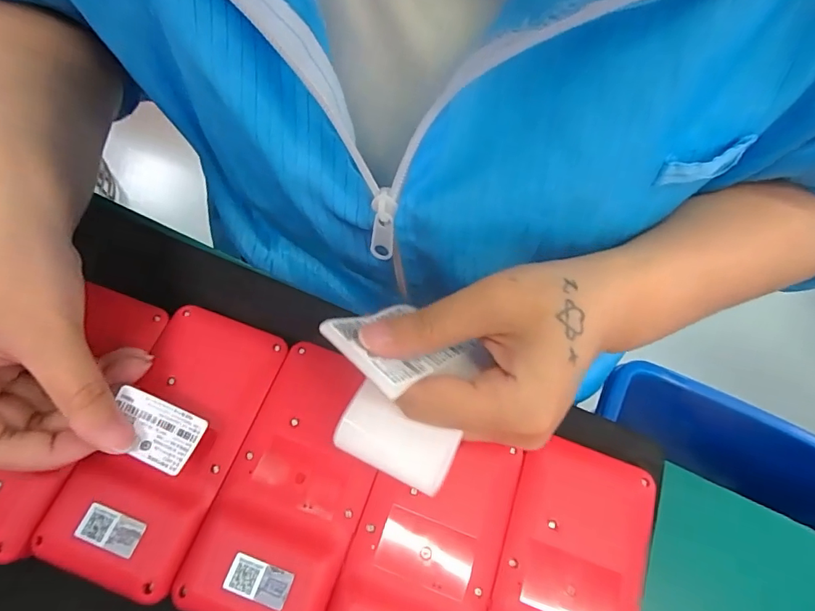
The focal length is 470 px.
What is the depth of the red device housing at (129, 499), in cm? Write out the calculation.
Edges: (223, 316), (91, 582)
Actual size ≈ 13.4 cm
Apparent size = sqrt((223 - 91)^2 + (582 - 316)^2) = 297 px
Depth = focal length * actual size / apparent size = 470 * 13.4 / 297 = 21.2 cm
